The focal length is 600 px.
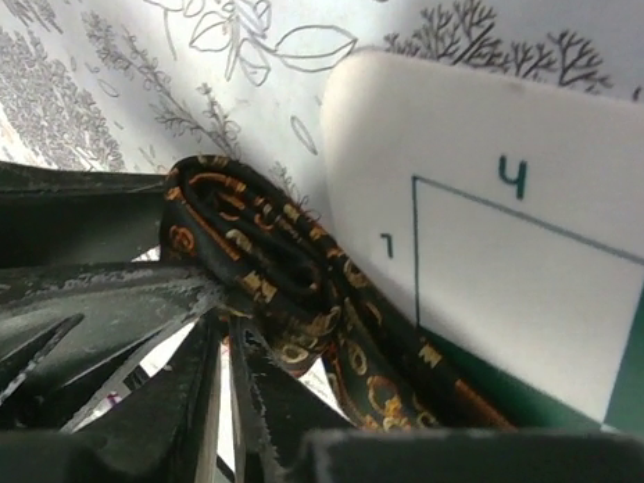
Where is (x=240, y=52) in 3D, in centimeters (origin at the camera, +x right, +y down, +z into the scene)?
(-1.7, -3.9, 12.3)

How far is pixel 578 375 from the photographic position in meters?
0.106

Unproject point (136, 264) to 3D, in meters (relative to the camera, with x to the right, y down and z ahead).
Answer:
(-0.043, 0.005, 0.135)

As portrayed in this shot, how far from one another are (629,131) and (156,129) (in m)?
0.128

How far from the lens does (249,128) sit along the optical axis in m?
0.137

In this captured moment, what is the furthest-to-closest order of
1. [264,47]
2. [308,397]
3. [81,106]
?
1. [81,106]
2. [264,47]
3. [308,397]

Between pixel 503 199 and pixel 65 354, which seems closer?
pixel 503 199

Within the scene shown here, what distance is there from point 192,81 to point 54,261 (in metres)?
0.064

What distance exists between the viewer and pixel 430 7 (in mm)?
87

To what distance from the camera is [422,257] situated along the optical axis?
0.385ft

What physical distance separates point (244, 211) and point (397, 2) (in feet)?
0.215

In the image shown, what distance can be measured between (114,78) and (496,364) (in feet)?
0.425

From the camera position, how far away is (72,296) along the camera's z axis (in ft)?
0.415

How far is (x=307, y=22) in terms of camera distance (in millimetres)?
105

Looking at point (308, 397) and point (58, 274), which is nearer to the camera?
point (308, 397)

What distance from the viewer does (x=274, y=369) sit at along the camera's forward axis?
102 mm

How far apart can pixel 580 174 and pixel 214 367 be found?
73 mm

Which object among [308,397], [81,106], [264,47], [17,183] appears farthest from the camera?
[81,106]

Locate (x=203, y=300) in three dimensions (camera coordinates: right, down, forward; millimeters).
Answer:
(-29, 14, 142)

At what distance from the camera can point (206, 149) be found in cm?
15.7

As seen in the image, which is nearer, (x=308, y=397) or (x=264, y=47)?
(x=308, y=397)

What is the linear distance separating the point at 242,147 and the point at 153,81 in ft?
0.115

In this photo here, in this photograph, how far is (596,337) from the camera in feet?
0.324
